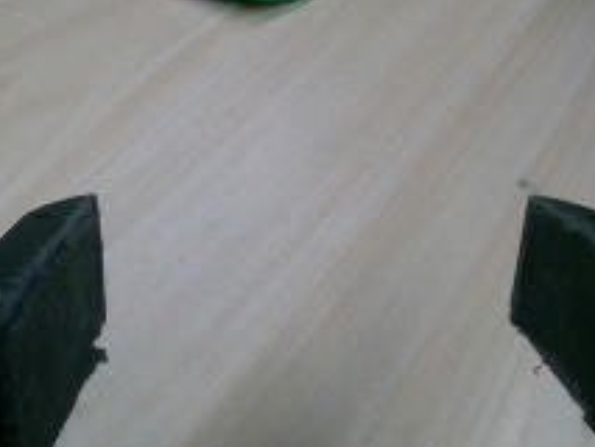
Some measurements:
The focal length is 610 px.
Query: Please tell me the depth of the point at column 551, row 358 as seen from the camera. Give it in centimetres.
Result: roughly 9.5 cm
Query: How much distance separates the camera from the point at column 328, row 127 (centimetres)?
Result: roughly 19.9 cm
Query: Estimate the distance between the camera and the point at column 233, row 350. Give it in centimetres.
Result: roughly 15.3 cm
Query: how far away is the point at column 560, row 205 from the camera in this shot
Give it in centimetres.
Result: roughly 9.5 cm
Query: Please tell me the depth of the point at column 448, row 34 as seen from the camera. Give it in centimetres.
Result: roughly 23.3 cm
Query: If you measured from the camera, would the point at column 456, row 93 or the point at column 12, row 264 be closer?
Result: the point at column 12, row 264
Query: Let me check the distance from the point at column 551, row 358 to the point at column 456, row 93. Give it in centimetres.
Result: roughly 13.9 cm
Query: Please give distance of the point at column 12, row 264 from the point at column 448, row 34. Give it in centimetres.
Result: roughly 20.0 cm
